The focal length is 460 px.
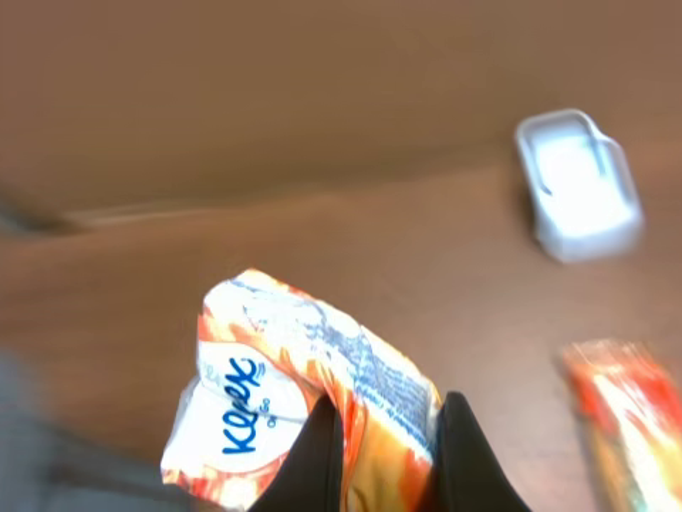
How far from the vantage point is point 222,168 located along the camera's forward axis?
647 millimetres

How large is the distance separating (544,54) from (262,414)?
527mm

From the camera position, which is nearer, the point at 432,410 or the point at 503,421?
the point at 432,410

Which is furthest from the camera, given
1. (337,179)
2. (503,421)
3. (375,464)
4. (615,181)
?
(337,179)

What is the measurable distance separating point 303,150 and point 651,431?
49.8 centimetres

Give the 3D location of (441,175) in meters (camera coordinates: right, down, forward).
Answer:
(0.135, -0.108, 0.610)

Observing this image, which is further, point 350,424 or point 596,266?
point 596,266

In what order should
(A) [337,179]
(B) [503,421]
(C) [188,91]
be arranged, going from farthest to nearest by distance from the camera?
(A) [337,179]
(C) [188,91]
(B) [503,421]

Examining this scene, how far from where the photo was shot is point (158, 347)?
0.570 m

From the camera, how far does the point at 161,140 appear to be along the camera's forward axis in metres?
0.597

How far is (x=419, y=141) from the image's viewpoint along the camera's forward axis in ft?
1.993

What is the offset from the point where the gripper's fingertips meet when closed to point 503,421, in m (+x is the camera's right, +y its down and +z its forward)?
(0.155, 0.132, 0.352)

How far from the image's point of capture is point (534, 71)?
0.513 m

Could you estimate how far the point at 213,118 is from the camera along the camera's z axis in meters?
0.567

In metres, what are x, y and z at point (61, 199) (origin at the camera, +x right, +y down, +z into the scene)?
(-0.402, -0.081, 0.703)

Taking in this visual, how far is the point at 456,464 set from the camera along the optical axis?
0.060m

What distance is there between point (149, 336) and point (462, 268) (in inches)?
15.21

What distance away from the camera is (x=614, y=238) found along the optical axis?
500 mm

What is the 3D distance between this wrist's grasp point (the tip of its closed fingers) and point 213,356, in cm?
3.8

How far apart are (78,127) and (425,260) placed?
44.7 centimetres

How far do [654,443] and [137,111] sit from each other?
2.090 feet

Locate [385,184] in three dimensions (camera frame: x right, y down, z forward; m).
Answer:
(0.061, -0.097, 0.621)

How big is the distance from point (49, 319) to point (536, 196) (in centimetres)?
62.0

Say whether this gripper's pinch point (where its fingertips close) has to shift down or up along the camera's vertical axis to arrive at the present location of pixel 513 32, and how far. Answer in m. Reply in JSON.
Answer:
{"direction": "up", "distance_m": 0.269}

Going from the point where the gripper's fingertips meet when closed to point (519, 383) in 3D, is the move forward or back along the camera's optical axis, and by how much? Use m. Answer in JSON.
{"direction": "forward", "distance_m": 0.367}

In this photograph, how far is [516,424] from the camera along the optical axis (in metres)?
0.443
